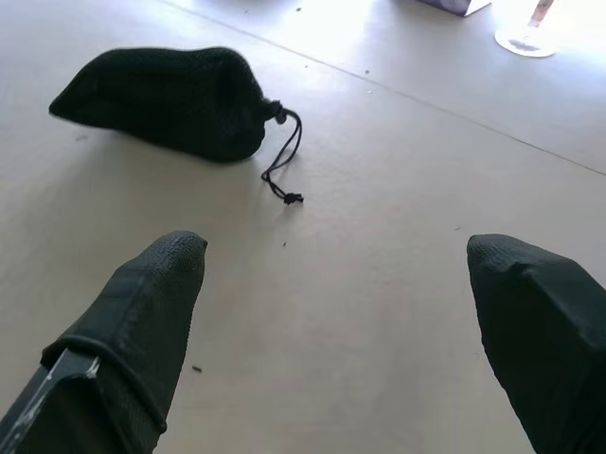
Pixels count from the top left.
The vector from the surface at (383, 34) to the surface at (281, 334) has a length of 0.369m.
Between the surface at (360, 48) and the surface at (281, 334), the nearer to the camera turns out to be the surface at (281, 334).
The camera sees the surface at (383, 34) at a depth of 0.413m.
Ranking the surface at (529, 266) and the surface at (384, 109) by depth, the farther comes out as the surface at (384, 109).
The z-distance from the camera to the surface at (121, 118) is 0.252m.
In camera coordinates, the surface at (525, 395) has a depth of 0.073m.
